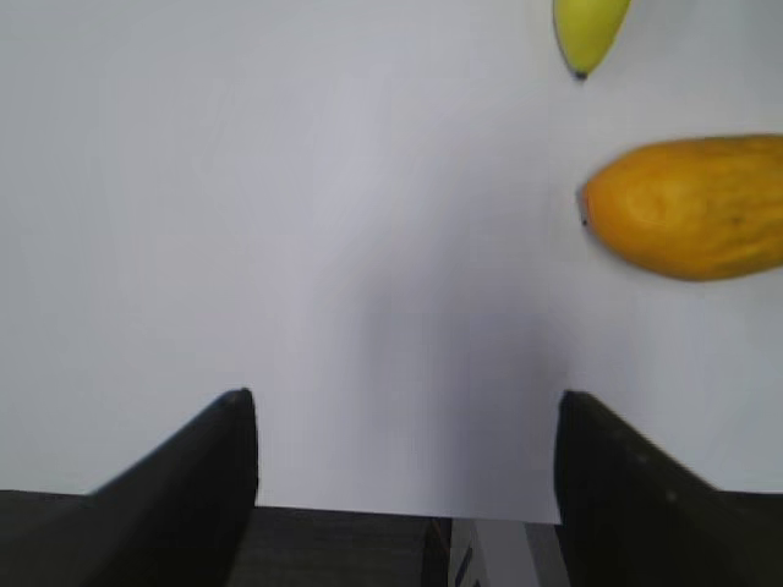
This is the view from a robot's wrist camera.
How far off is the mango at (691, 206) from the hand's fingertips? 171 mm
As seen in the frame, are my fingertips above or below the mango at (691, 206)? below
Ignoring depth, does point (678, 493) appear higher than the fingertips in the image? no
